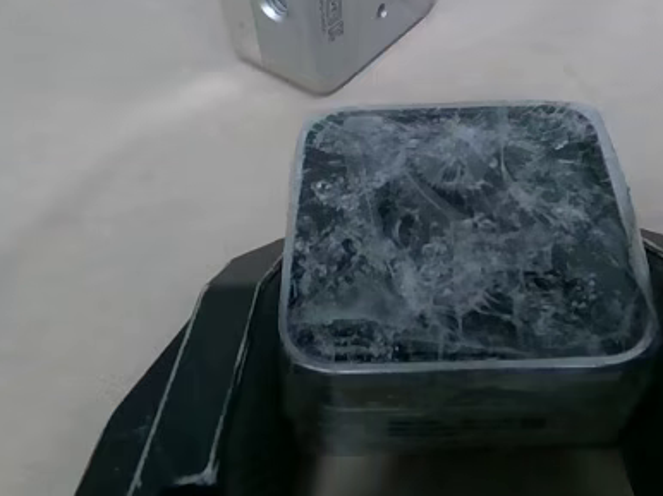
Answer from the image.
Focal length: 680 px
What's the distance to the cameras at pixel x=462, y=248 from the camera position? No need to be exact.
0.08 metres
What depth does the camera see the spot at pixel x=581, y=126 at? No need to be exact.
0.09 metres
Please report the distance between the lens and the spot at pixel x=497, y=105. No need to be exact.
0.09 metres
What distance is the spot at pixel x=610, y=278 from the camera at? No need to be exact.
0.07 metres
Relative to the camera, is the spot at pixel x=346, y=234 farther off than the spot at pixel x=332, y=100? Write 1 for yes and 0 for no.
0
